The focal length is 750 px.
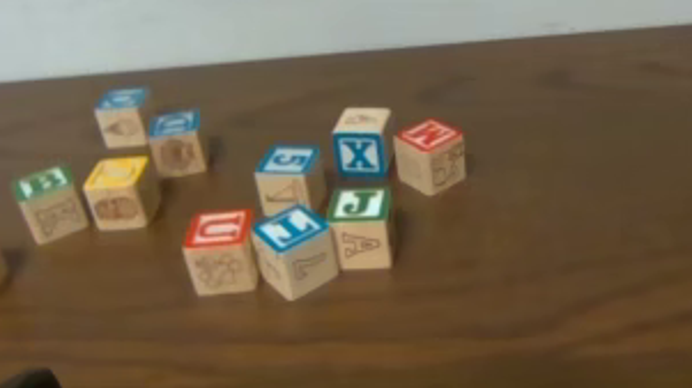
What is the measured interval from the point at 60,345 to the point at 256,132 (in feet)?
0.672

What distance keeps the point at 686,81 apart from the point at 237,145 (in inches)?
12.48

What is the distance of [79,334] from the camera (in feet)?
1.240

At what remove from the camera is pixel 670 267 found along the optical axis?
1.146ft

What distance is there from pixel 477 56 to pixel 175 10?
245 mm

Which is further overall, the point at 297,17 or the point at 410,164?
the point at 297,17

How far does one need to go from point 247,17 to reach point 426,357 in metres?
0.376

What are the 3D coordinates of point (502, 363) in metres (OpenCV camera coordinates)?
(0.068, 0.073, 0.318)

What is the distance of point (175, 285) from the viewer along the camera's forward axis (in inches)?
15.63

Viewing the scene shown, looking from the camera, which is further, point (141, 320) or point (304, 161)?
point (304, 161)

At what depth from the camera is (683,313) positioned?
0.324m

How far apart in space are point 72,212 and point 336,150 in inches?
6.06

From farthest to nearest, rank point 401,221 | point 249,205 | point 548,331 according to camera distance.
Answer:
point 249,205
point 401,221
point 548,331

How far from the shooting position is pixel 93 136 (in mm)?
552

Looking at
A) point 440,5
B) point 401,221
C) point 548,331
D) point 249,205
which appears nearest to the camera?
point 548,331

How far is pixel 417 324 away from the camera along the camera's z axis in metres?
0.346

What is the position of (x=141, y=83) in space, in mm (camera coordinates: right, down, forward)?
(-163, -90, 622)

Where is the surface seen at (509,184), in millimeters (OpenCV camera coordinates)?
(96, -6, 428)

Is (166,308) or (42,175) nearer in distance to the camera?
(166,308)

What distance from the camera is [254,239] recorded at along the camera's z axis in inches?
14.74

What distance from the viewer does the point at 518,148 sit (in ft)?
1.512

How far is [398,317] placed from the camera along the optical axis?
35.1cm

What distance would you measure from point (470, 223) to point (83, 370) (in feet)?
0.659
